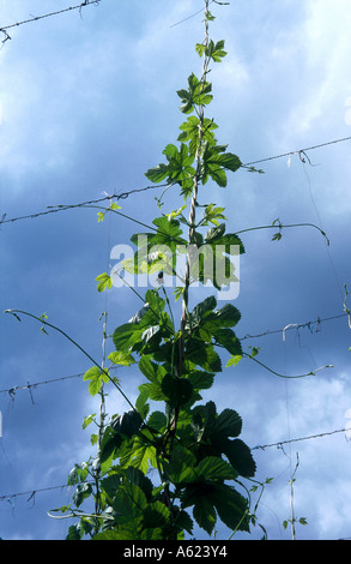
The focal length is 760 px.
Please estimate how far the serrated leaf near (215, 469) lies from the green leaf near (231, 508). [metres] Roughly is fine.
0.1 metres
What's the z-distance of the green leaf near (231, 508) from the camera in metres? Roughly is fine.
1.6 metres
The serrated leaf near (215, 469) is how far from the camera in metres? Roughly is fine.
1.6 metres
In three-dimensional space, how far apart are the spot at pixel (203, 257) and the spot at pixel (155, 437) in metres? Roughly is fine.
0.5 metres
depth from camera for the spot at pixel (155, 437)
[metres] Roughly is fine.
1.7 metres
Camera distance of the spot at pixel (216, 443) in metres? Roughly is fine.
1.6 metres
